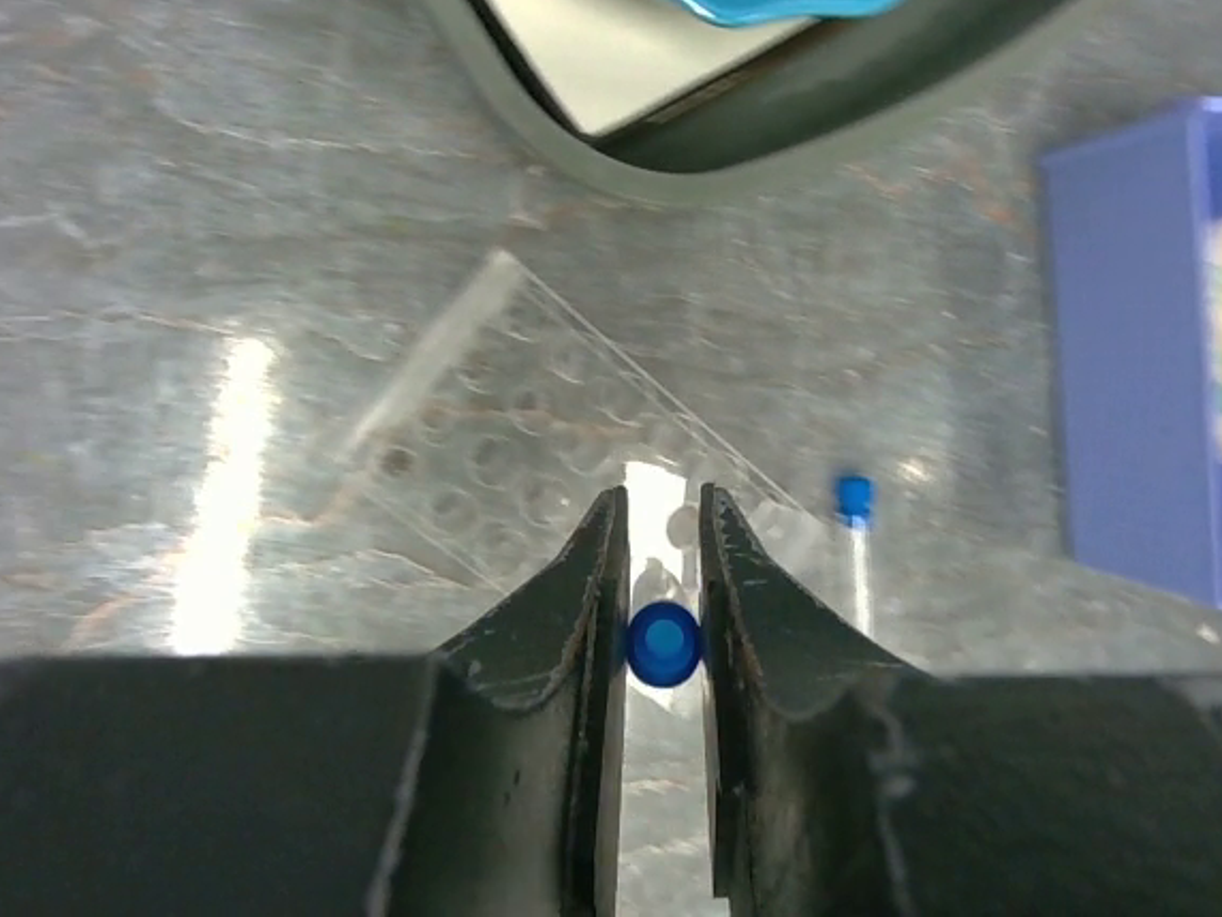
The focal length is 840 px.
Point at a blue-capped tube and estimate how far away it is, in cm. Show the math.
Position in the image: (665, 646)
Edges: (663, 601), (663, 689)
Size in the image = 689 - 601 = 88 px
Actual size ≈ 1.4 cm
Distance = focal length × actual size / size in the image = 840 × 1.4 / 88 = 13.4 cm
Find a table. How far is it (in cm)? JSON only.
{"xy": [176, 212], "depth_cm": 23.5}
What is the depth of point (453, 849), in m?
0.04
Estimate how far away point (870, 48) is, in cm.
29.5
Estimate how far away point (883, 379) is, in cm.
31.1
